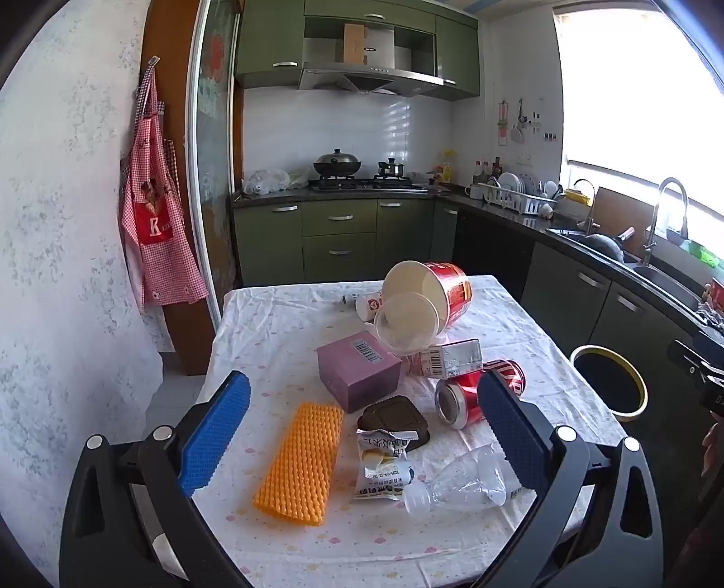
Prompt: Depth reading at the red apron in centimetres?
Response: 79.5 cm.

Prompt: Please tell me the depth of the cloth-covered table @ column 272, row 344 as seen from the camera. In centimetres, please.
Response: 43.7 cm.

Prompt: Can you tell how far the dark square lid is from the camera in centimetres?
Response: 28.3 cm.

